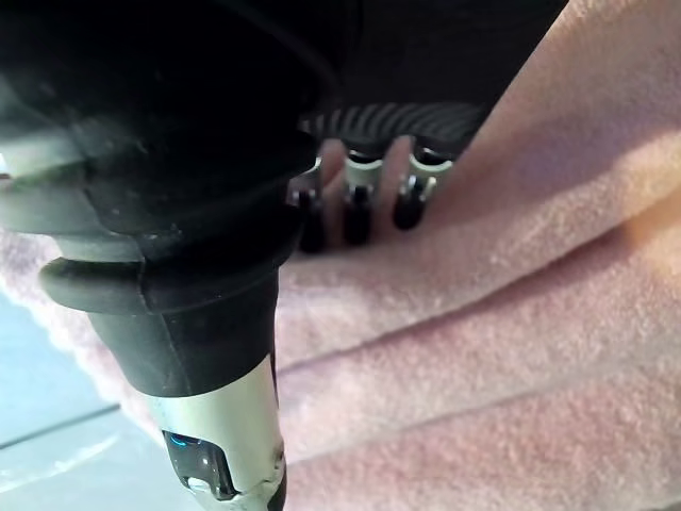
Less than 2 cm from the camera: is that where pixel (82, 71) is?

no

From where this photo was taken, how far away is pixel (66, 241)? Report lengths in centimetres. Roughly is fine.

5 cm

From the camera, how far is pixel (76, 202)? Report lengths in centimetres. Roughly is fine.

5 cm

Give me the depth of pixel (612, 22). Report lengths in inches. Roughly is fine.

5 in

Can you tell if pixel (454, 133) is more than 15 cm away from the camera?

no

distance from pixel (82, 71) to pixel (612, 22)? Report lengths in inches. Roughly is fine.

7 in

